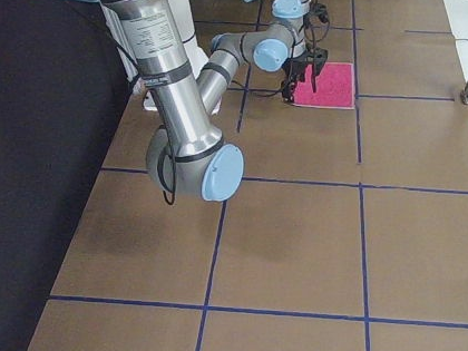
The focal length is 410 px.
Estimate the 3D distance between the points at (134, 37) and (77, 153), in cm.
77.1
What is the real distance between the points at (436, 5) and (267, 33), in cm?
114.6
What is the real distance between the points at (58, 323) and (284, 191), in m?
0.678
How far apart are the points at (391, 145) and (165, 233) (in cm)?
75.4
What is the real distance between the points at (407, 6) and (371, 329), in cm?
143.4
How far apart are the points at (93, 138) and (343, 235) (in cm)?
91.2
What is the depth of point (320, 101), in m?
1.447
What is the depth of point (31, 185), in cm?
106.8
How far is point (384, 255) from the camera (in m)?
1.110
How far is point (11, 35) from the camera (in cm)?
92.4
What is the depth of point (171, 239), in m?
1.133
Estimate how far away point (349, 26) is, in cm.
171.1
